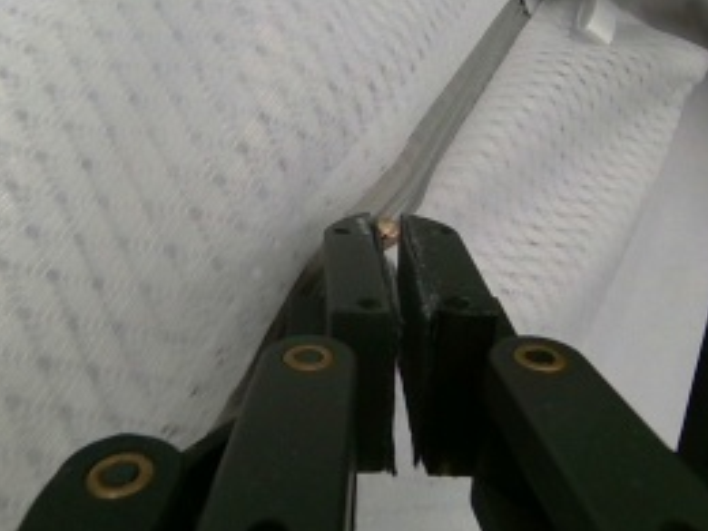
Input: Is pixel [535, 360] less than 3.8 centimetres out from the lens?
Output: No
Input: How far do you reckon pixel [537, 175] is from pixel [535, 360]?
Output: 11.4 centimetres
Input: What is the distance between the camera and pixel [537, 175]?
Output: 17.8 centimetres
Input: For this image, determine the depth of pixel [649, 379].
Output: 21.5 centimetres
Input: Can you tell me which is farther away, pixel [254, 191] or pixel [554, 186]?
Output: Pixel [554, 186]
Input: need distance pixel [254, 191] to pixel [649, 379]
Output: 16.2 centimetres
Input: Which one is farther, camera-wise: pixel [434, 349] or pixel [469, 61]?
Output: Pixel [469, 61]
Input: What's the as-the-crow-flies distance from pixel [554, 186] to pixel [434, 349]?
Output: 11.7 centimetres
